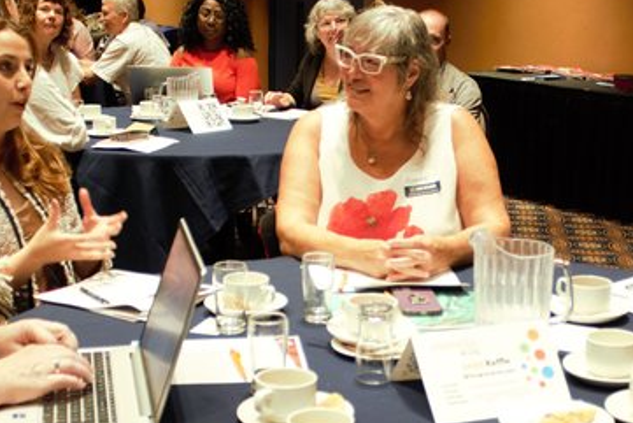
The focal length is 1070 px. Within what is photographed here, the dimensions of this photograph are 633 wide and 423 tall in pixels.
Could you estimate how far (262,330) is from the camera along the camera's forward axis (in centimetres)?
207

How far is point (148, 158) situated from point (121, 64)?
327 cm

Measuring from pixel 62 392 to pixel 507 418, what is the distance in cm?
74

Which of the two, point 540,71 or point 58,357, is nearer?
point 58,357

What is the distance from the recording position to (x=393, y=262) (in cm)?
245

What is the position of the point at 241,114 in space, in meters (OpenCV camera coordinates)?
(-0.40, -0.51, 5.86)

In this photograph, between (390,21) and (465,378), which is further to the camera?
(390,21)

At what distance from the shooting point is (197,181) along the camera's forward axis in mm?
4724

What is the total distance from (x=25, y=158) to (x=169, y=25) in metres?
10.6

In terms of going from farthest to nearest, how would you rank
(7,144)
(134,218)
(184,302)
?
1. (134,218)
2. (7,144)
3. (184,302)

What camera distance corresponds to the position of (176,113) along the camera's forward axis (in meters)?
5.53

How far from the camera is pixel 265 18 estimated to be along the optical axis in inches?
460

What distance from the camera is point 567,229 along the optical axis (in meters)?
6.97

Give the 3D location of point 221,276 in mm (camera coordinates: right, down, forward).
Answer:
(-207, 144, 2378)

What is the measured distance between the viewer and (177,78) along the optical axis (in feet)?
19.7

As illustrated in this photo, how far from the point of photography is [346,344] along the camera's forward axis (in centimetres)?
205

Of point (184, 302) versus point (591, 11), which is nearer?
point (184, 302)

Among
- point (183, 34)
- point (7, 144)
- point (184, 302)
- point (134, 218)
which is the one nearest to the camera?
point (184, 302)

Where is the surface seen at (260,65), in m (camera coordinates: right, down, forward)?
(-0.61, -1.60, 12.11)

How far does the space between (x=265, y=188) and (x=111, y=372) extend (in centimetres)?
297

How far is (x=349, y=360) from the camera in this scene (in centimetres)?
201

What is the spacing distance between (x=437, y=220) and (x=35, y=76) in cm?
218

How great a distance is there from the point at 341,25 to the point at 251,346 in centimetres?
432
